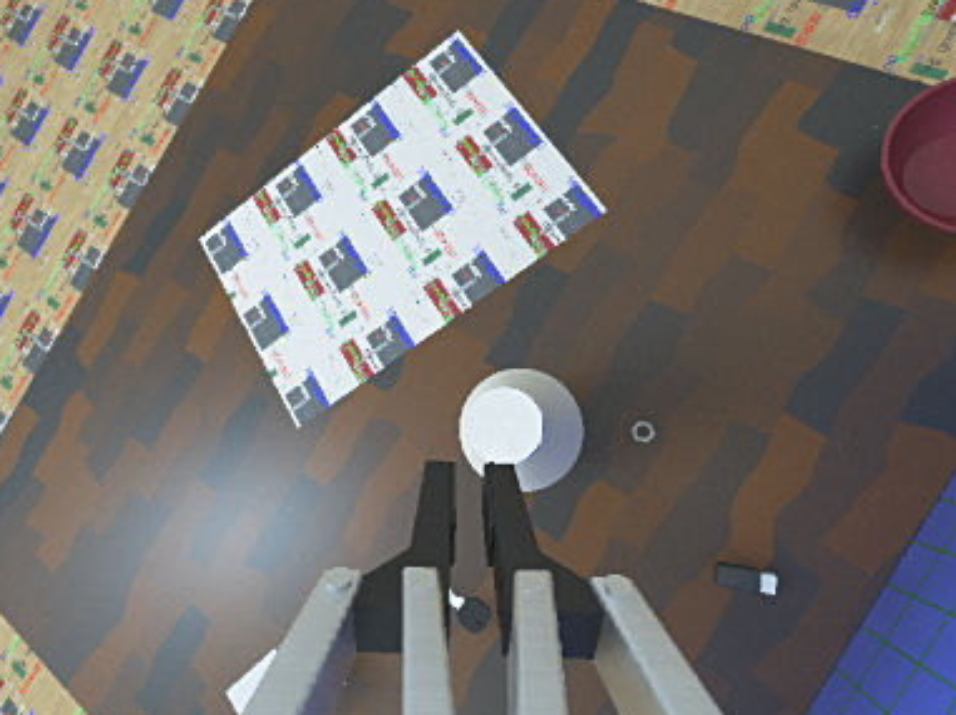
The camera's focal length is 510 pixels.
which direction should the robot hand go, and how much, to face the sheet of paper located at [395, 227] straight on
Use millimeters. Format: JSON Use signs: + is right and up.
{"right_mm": -50, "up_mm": 5}
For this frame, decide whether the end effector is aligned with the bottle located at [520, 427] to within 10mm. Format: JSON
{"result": false}
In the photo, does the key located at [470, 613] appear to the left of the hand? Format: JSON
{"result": false}
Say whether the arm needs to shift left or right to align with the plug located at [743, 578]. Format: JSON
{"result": "right"}
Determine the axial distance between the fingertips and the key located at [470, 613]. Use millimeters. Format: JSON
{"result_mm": 144}
